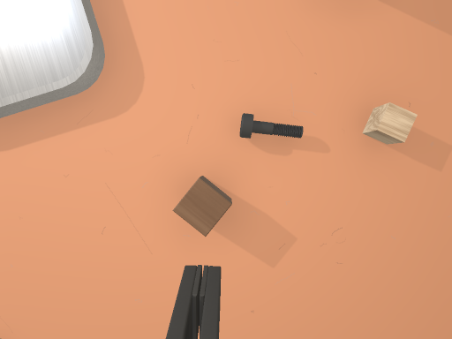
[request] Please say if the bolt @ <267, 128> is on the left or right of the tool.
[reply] right
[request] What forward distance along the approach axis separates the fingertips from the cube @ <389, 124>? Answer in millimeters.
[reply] approx. 89 mm
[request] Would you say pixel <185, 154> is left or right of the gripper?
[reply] left
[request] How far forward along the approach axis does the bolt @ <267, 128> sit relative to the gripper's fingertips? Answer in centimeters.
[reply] approx. 9.5 cm
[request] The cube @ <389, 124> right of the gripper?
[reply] yep
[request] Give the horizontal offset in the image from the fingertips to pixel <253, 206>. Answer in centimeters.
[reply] 3.3 cm right
